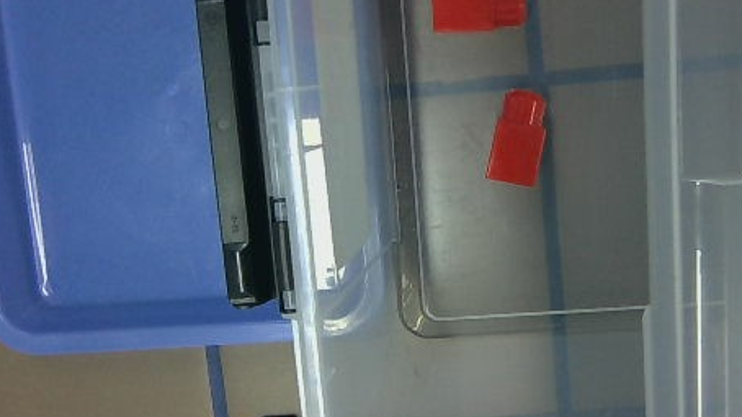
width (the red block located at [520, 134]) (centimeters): 3
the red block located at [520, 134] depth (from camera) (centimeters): 47
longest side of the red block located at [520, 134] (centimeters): 6
